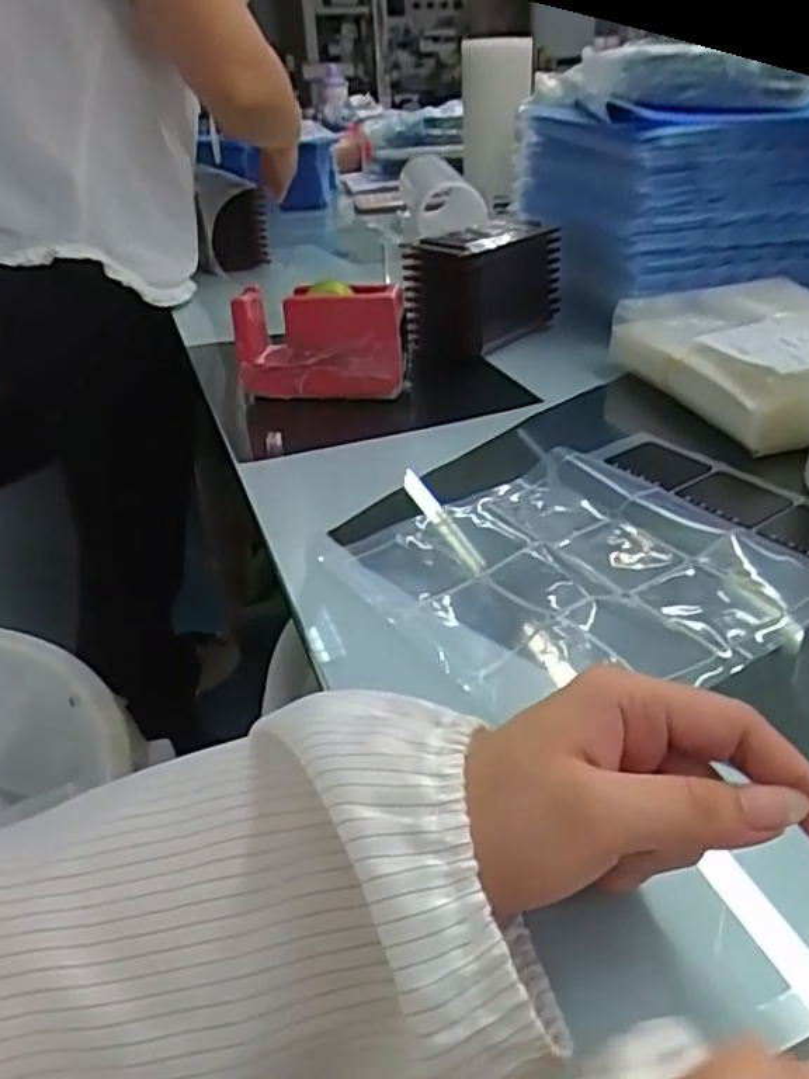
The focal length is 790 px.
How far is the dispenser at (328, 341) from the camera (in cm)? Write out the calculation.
Edge pixels: (234, 341), (402, 341)
Actual size ≈ 13.5 cm
Apparent size = 402 − 234 = 168 px
Distance = focal length × actual size / apparent size = 790 × 13.5 / 168 = 63.5 cm
